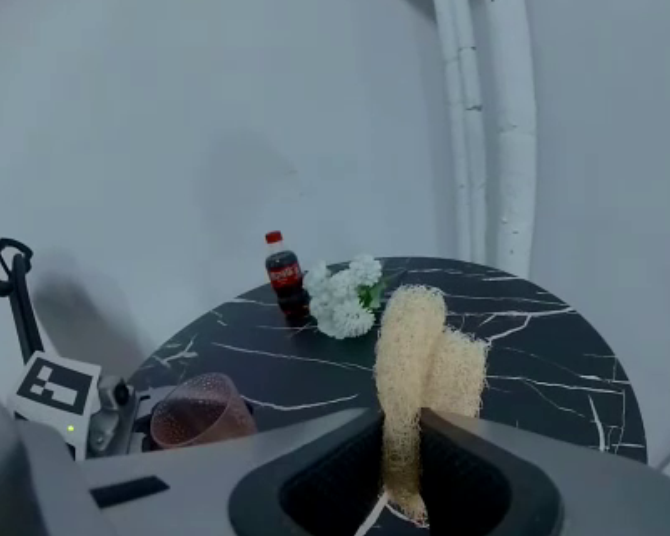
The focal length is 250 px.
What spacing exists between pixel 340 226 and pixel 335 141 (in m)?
0.29

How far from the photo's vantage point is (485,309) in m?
0.36

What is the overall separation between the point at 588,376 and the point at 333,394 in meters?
0.30

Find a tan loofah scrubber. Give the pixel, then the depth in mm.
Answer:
[410, 361], 100 mm

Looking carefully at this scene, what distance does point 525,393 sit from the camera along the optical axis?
19.6 cm

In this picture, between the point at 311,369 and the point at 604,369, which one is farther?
the point at 311,369

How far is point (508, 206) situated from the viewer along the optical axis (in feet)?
1.56

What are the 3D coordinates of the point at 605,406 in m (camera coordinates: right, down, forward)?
(0.259, 0.139, 0.135)

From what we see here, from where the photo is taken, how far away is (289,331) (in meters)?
0.45

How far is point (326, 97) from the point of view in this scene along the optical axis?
77.8cm

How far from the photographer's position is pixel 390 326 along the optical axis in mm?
114

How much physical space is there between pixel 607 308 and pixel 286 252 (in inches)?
30.83

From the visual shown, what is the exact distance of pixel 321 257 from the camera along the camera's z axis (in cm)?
92.1

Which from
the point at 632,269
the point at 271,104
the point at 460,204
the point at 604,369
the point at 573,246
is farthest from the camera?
the point at 271,104

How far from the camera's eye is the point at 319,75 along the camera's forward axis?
0.75 m

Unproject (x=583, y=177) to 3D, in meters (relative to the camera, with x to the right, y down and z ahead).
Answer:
(0.572, -0.236, 0.401)

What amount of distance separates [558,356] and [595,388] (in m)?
0.06

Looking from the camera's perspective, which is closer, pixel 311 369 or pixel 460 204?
pixel 311 369
